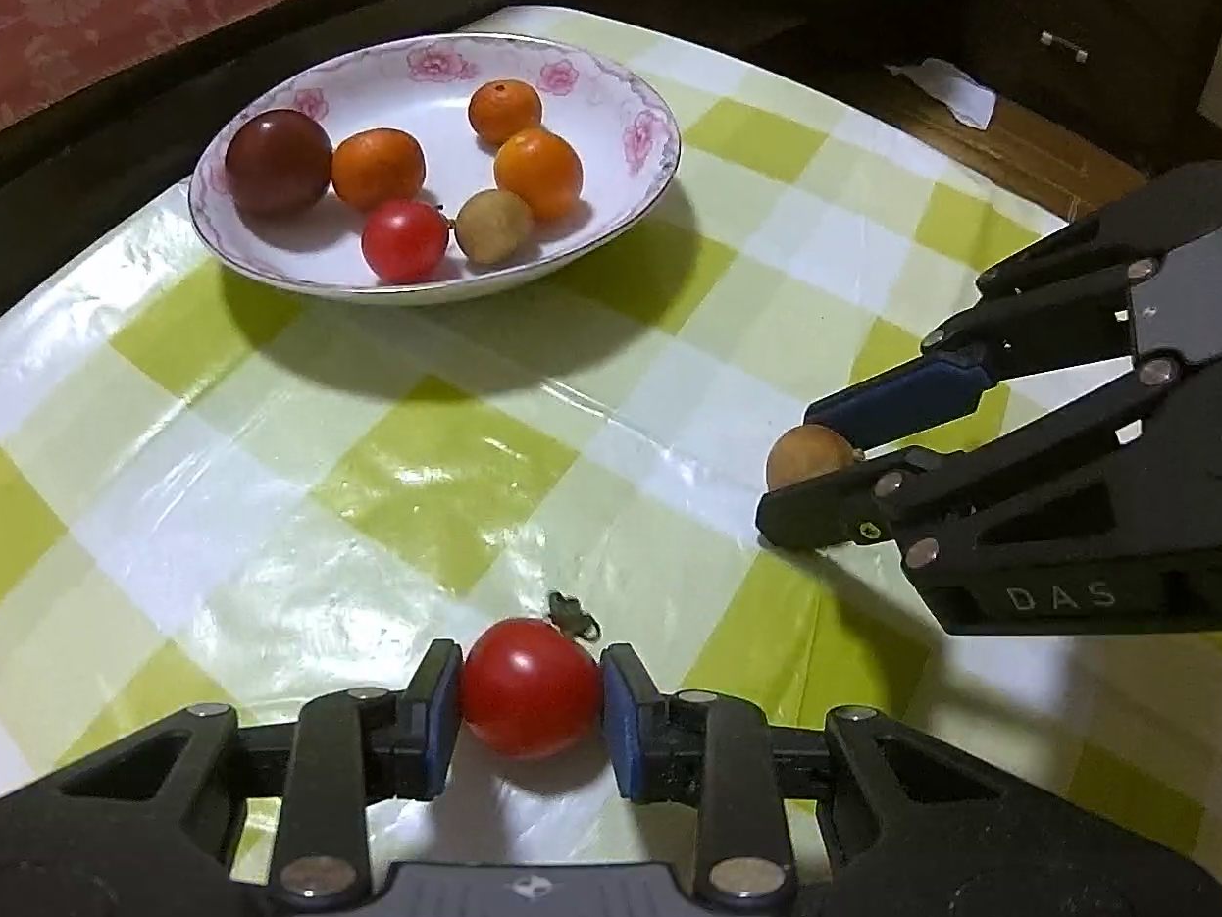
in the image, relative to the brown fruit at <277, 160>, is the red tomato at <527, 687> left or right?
Right
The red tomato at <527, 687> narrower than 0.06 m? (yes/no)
Yes
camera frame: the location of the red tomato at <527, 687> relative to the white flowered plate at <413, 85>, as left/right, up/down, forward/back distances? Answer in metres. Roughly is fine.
0.05 m to the right, 0.23 m down and 0.16 m back
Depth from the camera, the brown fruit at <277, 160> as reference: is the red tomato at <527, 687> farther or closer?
Closer
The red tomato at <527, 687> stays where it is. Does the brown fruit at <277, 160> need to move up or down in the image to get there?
Down
